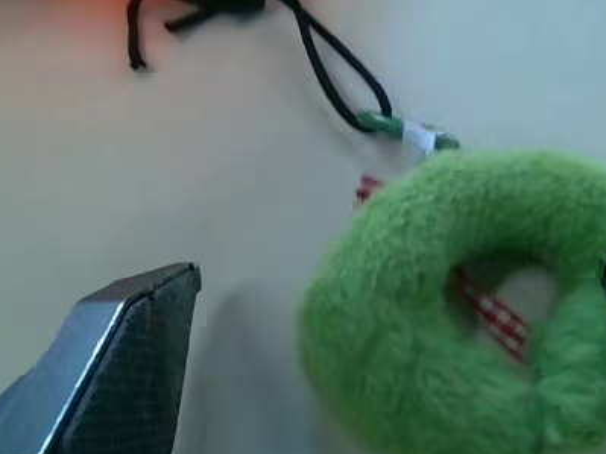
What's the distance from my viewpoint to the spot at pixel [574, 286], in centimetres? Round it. 10 cm
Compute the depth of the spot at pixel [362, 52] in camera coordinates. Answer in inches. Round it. 6 in
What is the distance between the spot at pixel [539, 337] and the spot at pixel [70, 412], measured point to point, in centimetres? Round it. 8 cm
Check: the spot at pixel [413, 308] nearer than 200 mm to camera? yes
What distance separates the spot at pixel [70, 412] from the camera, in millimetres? 61 mm
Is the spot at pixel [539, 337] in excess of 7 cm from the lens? yes
